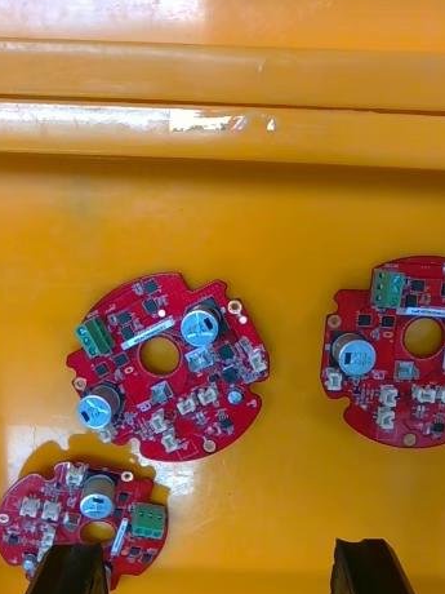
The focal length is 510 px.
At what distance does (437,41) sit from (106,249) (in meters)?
0.161

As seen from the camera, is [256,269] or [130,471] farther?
[130,471]

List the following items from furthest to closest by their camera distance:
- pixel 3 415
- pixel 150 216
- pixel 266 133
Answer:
pixel 3 415 > pixel 150 216 > pixel 266 133

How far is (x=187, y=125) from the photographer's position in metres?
0.152

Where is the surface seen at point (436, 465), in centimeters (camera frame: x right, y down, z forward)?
(11.2, 8.8, 25.9)

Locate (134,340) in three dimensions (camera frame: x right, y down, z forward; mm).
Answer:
(-41, 20, 236)

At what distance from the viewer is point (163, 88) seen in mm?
149

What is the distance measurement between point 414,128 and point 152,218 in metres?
0.116

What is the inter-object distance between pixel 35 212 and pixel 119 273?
0.148 feet

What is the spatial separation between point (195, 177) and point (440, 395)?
0.487ft

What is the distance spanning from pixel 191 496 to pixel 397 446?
0.365 feet

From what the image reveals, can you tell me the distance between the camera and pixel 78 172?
8.67 inches

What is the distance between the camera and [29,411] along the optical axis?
0.840 ft

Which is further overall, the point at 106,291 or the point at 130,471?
the point at 130,471

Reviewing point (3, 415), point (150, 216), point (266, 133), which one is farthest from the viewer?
point (3, 415)

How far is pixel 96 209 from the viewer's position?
225 mm

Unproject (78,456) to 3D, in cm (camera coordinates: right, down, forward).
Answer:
(-7.6, 8.4, 26.4)

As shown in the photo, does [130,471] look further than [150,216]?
Yes

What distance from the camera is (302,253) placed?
22.8cm

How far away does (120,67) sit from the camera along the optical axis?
148 mm

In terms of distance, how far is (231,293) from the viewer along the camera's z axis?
0.767ft

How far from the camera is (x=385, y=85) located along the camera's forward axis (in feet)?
0.483

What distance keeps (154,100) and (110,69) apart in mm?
15
